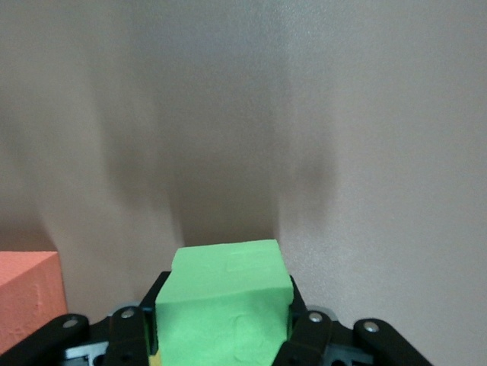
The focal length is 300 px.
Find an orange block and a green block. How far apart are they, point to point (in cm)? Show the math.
Orange block: pixel (33, 299), depth ≈ 18.7 cm
Green block: pixel (224, 300), depth ≈ 12.0 cm
Difference across the image ≈ 12.9 cm
Depth difference = 18.7 - 12.0 = 6.7 cm
Straight-line distance = √(difference across the image² + depth difference²) = √(12.9² + 6.7²) = 14.5 cm
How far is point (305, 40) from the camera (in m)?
0.170
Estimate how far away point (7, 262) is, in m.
0.195
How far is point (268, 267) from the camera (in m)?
0.139
